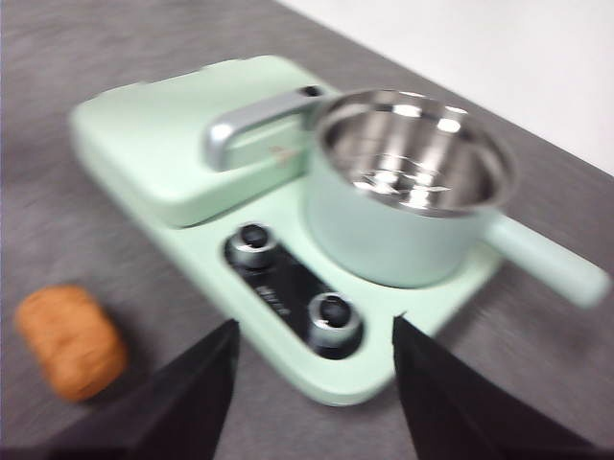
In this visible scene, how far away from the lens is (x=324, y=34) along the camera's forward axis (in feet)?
2.770

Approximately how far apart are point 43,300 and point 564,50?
0.701 metres

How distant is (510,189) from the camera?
0.313m

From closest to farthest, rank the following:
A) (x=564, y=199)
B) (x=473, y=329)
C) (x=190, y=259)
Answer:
(x=190, y=259)
(x=473, y=329)
(x=564, y=199)

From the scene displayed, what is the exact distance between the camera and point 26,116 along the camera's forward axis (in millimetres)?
515

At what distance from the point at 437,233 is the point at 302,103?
0.167 meters

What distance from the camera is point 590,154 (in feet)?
2.141

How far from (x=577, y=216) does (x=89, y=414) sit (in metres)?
0.569

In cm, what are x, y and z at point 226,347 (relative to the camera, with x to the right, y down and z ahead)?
(-2.1, 2.9, 10.6)

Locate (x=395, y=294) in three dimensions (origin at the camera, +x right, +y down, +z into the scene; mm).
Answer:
(64, 52, 342)

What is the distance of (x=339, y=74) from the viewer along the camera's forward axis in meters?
0.728

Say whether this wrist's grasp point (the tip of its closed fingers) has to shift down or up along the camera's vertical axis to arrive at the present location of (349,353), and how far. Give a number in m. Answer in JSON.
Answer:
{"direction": "down", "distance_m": 0.056}

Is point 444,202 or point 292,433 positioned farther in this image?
point 444,202

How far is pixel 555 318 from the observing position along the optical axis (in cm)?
42.6

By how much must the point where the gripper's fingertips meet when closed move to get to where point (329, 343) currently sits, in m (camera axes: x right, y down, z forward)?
(0.009, 0.049, 0.171)

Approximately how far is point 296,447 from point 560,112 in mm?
618

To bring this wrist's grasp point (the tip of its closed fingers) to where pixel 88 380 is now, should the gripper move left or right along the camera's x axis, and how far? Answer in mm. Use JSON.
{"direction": "left", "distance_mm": 145}

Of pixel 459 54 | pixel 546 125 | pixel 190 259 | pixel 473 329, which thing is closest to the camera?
pixel 190 259

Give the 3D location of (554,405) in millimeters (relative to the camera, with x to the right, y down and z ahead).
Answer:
(199, 147, 359)

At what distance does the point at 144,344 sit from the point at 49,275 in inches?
4.29

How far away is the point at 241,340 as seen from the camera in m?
0.354

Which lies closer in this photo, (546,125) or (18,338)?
(18,338)

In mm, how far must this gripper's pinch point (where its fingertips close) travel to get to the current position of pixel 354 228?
201

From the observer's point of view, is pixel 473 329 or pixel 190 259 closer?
pixel 190 259

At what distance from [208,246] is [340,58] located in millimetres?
552

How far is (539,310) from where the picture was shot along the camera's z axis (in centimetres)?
43.1

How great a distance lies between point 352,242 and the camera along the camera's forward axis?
0.330m
